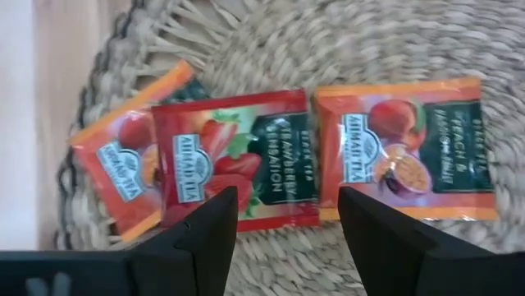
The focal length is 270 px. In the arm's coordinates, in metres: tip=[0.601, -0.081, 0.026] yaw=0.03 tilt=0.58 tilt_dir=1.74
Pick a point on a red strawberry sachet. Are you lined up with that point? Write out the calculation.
Red strawberry sachet: pixel (239, 168)
Going straight down, the gripper lands at: (291, 197)
Gap right in the picture ~ -0.024 m
Gap up in the picture ~ 0.014 m
Picture right, in the arm's axes = (cos(yaw), sin(yaw)) = (cos(0.03), sin(0.03)) = (1.000, 0.030)
Picture up, in the arm's axes = (-sin(yaw), cos(yaw)) = (-0.030, 1.000)
Move = gap right * picture right + gap up * picture up = -0.024 * (1.000, 0.030) + 0.014 * (-0.030, 1.000) = (-0.024, 0.013) m
Target = tip + move = (0.601, -0.081) + (-0.024, 0.013) = (0.577, -0.068) m
Distance to move = sqrt((-0.024)**2 + 0.013**2) = 0.027 m
Lined up (within 0.02 m)? 0.027 >= 0.02, so no
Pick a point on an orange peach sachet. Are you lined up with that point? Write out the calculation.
Orange peach sachet: pixel (406, 148)
Going straight down, the gripper lands at: (291, 197)
Gap right in the picture ~ 0.054 m
Gap up in the picture ~ 0.022 m
Picture right, in the arm's axes = (cos(yaw), sin(yaw)) = (cos(0.03), sin(0.03)) = (1.000, 0.030)
Picture up, in the arm's axes = (-sin(yaw), cos(yaw)) = (-0.030, 1.000)
Move = gap right * picture right + gap up * picture up = 0.054 * (1.000, 0.030) + 0.022 * (-0.030, 1.000) = (0.053, 0.024) m
Target = tip + move = (0.601, -0.081) + (0.053, 0.024) = (0.654, -0.057) m
Distance to move = sqrt(0.053**2 + 0.024**2) = 0.058 m
Lined up (within 0.02 m)? 0.058 >= 0.02, so no
